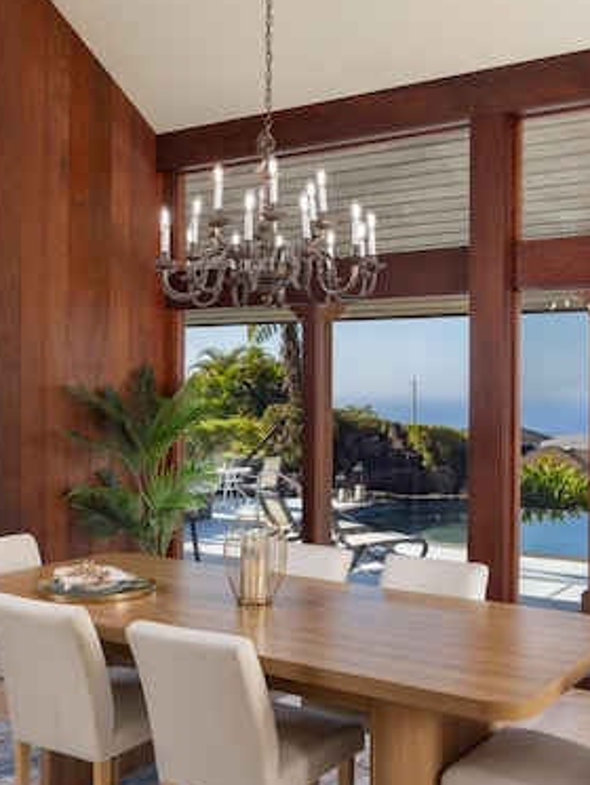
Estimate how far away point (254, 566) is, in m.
3.107
